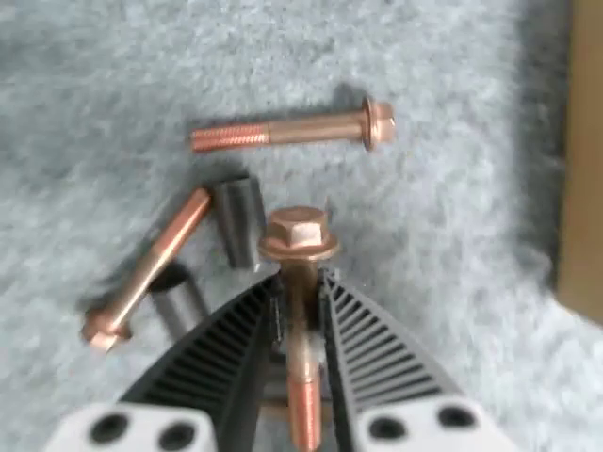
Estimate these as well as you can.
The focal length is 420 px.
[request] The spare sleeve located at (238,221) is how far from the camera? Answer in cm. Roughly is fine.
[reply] 15
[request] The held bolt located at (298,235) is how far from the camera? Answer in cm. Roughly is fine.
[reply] 12
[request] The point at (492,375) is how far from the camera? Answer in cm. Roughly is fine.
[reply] 19
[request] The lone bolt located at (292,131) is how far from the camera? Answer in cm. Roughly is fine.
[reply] 16
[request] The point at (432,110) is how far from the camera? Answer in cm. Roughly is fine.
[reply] 17
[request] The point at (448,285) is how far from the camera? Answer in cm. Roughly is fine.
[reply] 18
